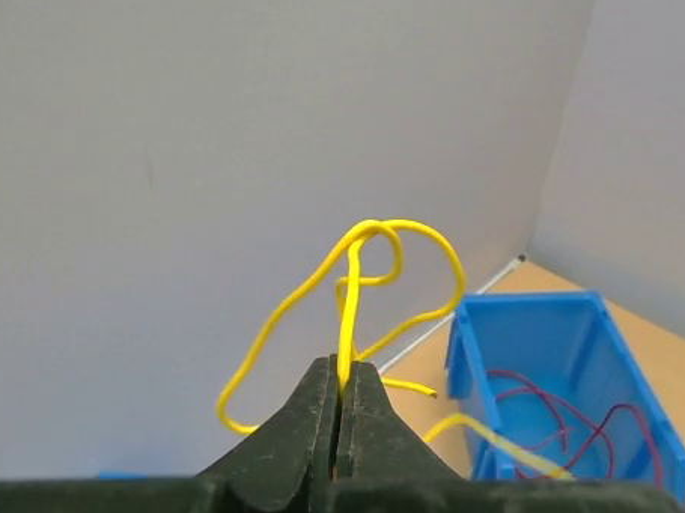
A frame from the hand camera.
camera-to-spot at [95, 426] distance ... 397mm
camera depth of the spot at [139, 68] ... 315mm
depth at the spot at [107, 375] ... 386mm
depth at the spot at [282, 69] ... 382mm
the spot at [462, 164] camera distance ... 598mm
